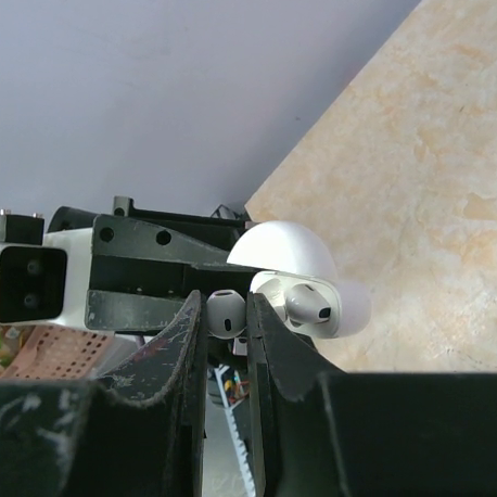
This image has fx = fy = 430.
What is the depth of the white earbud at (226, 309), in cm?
14.9
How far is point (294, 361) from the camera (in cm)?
8.5
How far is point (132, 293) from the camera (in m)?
0.23
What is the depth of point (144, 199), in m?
0.76
